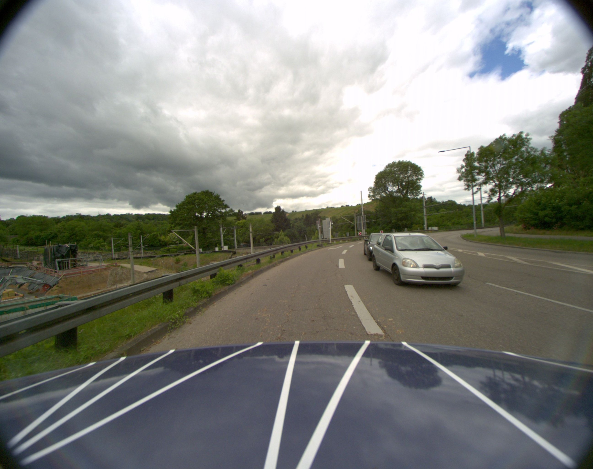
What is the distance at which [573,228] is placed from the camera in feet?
66.9

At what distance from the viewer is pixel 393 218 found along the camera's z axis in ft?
230

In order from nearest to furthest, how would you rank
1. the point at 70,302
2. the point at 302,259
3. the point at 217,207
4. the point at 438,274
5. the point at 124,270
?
the point at 438,274 → the point at 302,259 → the point at 70,302 → the point at 124,270 → the point at 217,207

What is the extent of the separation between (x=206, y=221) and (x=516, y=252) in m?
65.6

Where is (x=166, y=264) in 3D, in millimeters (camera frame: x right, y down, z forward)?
(-30897, 6513, 48961)

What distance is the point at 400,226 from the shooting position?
74.4 meters

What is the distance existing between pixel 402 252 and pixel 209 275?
699 cm

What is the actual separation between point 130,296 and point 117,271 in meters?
48.4

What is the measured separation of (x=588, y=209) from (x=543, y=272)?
845 inches

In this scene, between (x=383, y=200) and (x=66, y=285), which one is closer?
(x=66, y=285)

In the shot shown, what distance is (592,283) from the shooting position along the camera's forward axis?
6140mm

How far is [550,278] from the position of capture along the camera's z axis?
271 inches

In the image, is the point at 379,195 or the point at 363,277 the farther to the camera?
the point at 379,195

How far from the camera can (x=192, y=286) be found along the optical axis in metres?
5.15

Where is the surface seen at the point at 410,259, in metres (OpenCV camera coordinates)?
(3.16, 0.64, 5.85)

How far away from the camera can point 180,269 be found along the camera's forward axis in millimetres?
47047

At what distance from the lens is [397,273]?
228 inches

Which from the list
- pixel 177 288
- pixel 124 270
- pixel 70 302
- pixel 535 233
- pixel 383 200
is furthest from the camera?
pixel 383 200

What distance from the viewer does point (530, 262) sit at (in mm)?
10007

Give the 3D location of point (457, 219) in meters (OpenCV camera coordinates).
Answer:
(49.92, -5.32, 65.18)

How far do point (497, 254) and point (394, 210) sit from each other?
59.8m

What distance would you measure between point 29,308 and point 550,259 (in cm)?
3525
